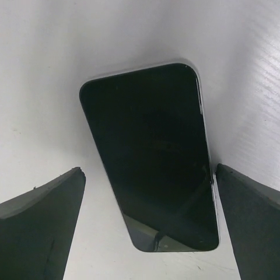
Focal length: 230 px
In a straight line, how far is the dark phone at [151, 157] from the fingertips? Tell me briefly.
From the fingertips, the distance to the dark phone at [151, 157] comes to 0.3 inches.
